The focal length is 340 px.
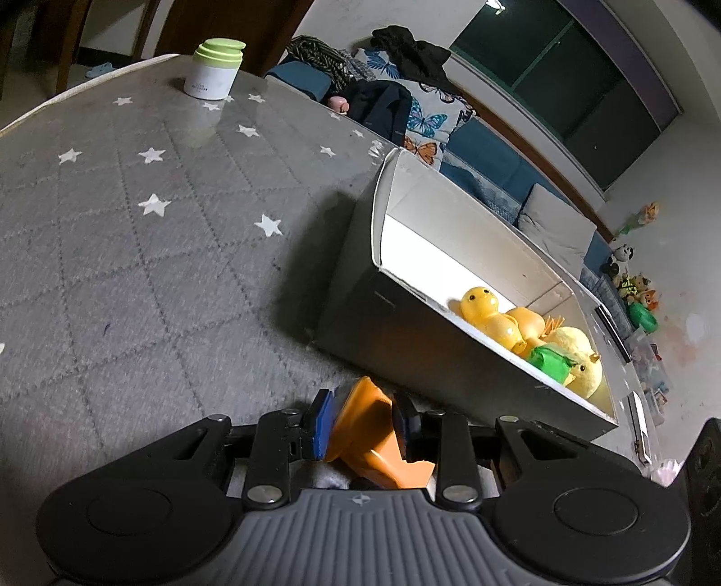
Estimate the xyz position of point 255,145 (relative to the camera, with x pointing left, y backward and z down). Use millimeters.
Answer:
(110, -297, -175)

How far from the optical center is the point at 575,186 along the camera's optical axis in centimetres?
230.7

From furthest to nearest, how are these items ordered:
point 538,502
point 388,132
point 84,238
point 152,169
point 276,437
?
point 388,132, point 152,169, point 84,238, point 276,437, point 538,502

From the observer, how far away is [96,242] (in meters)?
0.152

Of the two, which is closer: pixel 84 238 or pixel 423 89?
pixel 84 238

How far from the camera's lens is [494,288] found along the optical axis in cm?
37.1

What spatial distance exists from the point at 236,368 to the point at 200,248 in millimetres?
85

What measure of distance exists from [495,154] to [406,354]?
192.7cm

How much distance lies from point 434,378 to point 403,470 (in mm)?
68

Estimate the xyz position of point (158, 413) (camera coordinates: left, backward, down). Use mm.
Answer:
(94, -129, 44)

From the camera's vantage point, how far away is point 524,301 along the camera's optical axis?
1.235 feet

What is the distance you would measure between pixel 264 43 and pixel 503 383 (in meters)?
2.240

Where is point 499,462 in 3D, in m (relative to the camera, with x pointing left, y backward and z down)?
(-0.040, -0.085, 0.042)

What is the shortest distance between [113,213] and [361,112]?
43.73 inches

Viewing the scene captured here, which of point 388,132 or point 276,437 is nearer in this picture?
point 276,437

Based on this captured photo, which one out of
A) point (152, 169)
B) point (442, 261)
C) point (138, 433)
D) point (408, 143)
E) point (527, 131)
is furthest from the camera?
point (527, 131)

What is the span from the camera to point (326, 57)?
1.072 m

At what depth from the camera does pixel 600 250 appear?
80.00 inches

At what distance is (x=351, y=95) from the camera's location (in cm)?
101.2

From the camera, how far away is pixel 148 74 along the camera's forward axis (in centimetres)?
28.6

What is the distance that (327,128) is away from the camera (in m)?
0.416

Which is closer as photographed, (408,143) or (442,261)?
(442,261)

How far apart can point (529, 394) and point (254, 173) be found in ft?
0.921
